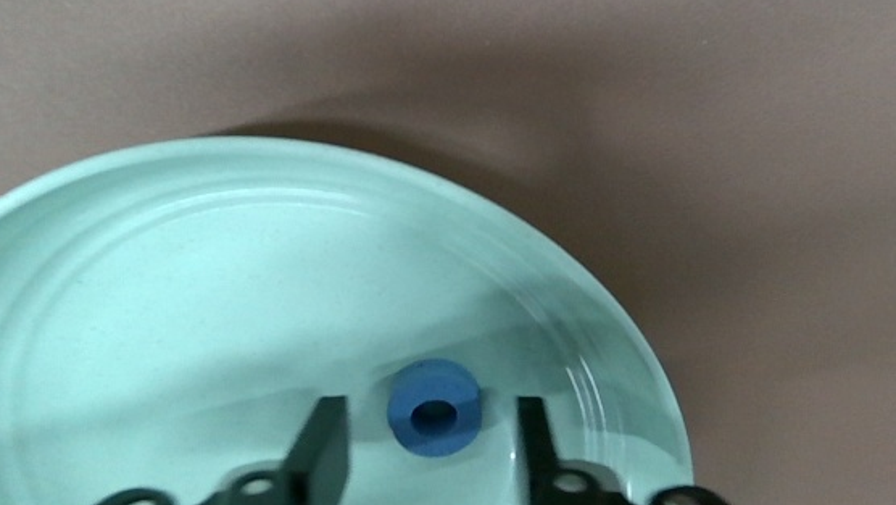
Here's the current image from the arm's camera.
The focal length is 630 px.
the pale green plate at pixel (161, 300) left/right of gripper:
Left
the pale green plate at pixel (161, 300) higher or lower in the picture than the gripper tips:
Higher
